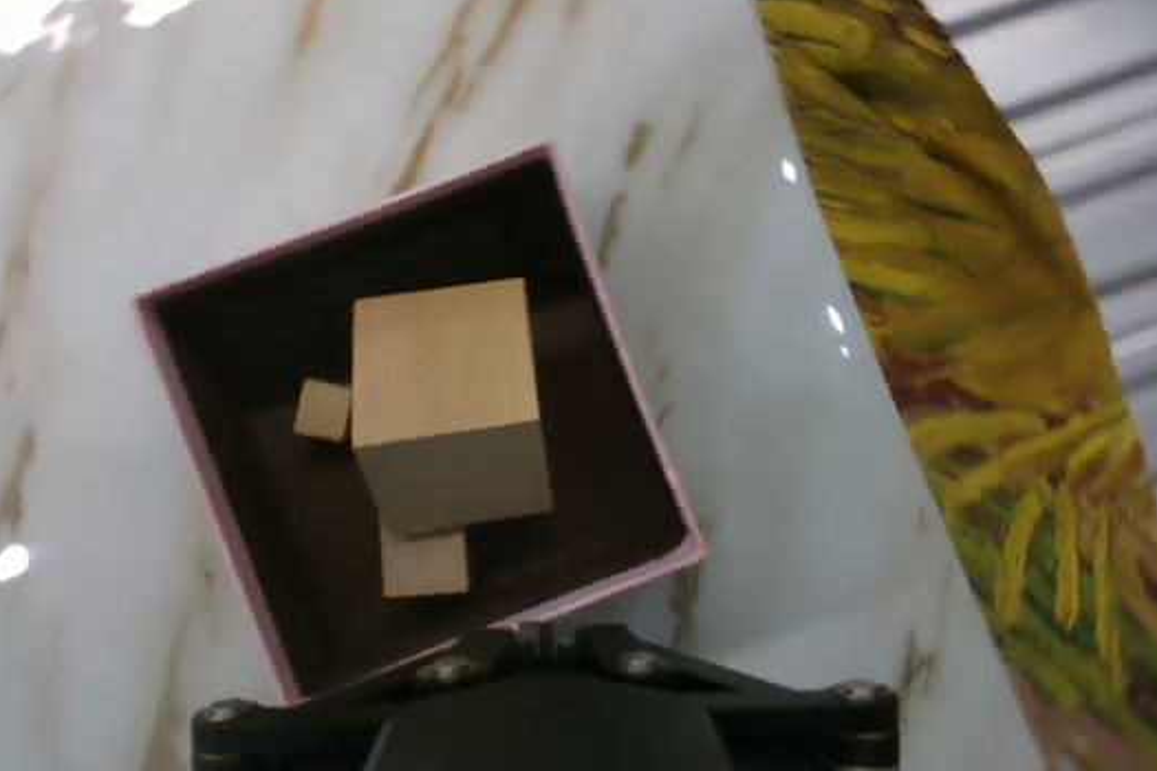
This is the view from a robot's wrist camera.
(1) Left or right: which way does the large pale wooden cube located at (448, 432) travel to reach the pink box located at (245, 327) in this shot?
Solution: left
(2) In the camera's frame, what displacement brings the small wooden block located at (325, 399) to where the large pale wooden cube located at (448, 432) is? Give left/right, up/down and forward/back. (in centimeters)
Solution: right by 5 cm / down by 1 cm / back by 6 cm
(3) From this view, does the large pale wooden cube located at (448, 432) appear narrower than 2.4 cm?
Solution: no
